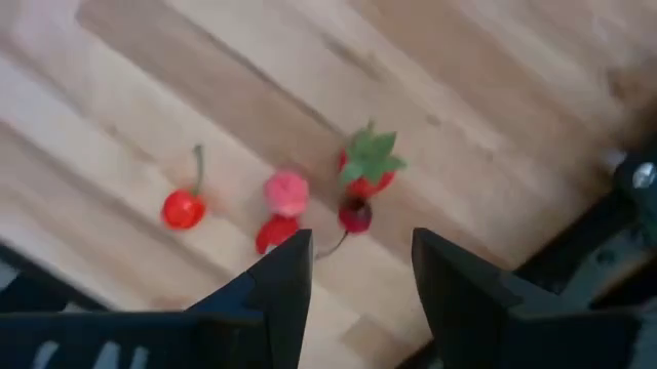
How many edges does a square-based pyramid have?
Eight edges
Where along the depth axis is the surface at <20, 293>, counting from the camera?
25.8 centimetres.
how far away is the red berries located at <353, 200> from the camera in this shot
21.2 centimetres.
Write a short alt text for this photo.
A blurry view past a dark gripper of several small red and pink fruit-like items on a pale wooden surface.
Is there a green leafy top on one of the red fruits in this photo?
Yes, one of the red fruits has a green leafy top.
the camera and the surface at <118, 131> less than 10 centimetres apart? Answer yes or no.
No.
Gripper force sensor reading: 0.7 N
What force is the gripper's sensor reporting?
The gripper's force sensor reports 0.7 N.
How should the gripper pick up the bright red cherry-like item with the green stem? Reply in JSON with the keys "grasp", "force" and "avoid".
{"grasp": "close the fingers around the round red body from above", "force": "gentle", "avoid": "bending or pulling the green stem"}
